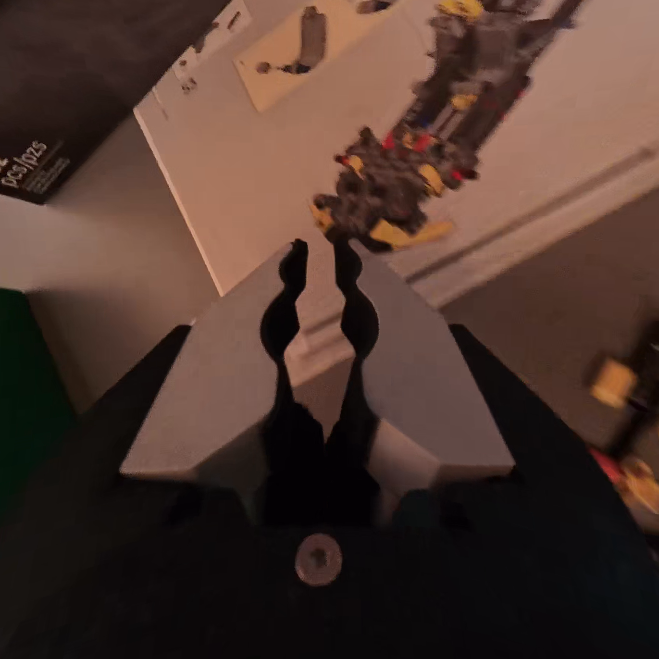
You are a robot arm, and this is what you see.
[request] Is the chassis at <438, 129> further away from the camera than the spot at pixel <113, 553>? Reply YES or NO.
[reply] YES
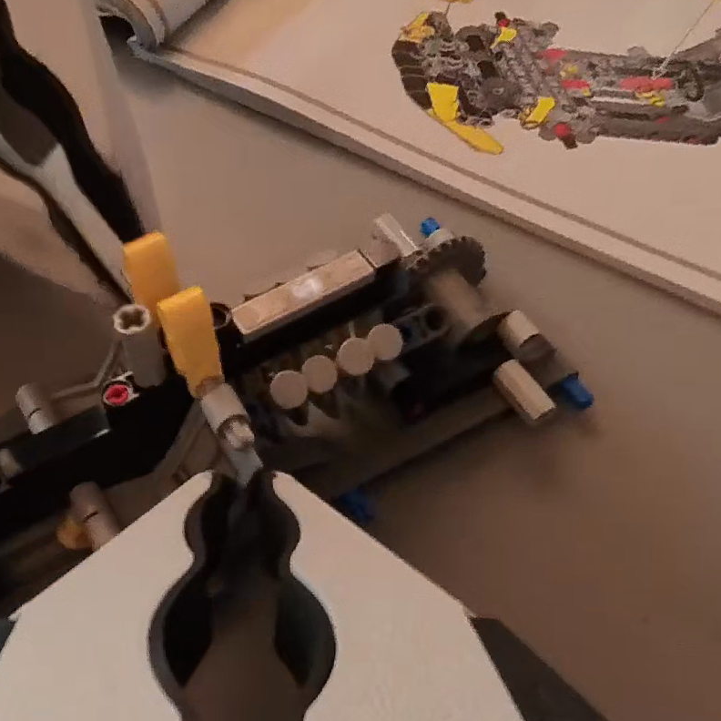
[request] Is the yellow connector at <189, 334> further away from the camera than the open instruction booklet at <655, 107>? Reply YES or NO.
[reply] NO
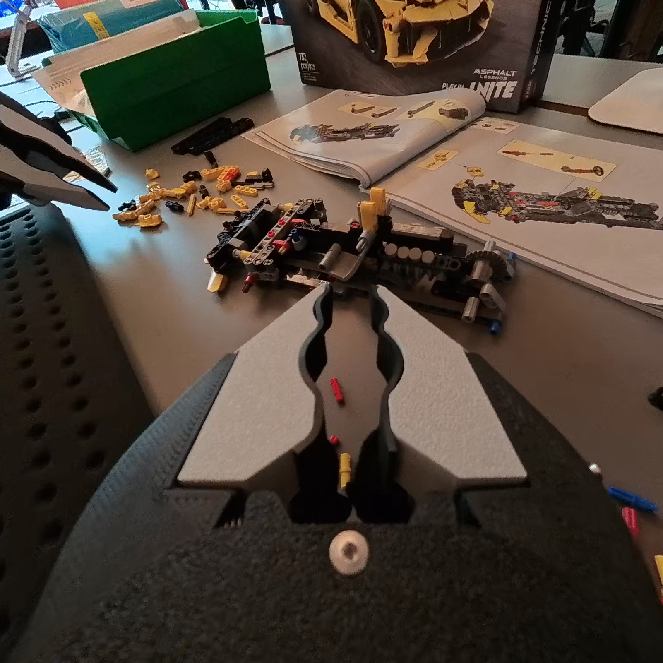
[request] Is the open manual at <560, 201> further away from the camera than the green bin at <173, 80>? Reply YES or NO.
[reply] NO
